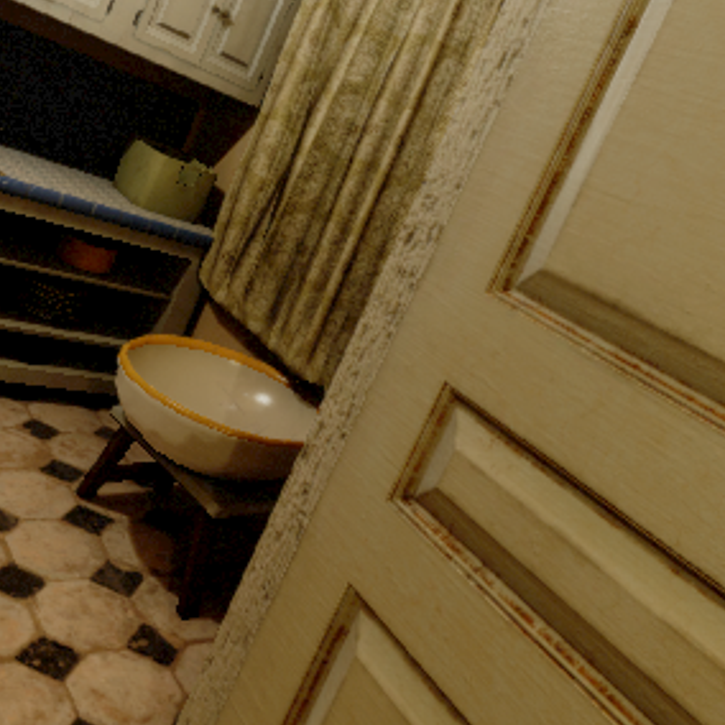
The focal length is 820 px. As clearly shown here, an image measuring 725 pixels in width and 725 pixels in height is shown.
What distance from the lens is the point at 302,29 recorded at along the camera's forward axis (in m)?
3.05

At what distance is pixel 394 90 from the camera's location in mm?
2616

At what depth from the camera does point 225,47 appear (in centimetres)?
311

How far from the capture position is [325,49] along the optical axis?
299 centimetres

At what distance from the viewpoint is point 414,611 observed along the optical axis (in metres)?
1.25

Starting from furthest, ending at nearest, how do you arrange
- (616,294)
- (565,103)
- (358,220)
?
(358,220), (565,103), (616,294)

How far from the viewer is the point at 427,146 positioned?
7.84 ft

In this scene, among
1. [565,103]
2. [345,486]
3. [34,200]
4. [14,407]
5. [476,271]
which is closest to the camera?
[565,103]

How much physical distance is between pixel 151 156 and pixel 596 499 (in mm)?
2616

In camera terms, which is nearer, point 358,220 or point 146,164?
point 358,220

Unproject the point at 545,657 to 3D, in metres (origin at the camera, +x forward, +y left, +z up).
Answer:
(1.08, -0.24, -0.37)

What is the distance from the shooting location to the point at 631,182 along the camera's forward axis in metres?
1.07

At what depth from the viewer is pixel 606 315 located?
3.55 ft

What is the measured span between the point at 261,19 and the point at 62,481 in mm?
1859

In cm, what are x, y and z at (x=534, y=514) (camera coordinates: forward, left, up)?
(112, -24, -20)

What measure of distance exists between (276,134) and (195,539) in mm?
1552

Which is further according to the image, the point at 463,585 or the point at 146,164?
the point at 146,164

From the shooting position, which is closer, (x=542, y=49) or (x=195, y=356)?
(x=542, y=49)

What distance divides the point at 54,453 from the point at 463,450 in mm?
2109

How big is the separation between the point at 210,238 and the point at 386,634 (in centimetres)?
226

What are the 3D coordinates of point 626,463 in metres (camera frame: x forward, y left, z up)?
(1.03, -0.33, -0.12)

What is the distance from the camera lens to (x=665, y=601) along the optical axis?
98 cm

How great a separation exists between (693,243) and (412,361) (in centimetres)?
49
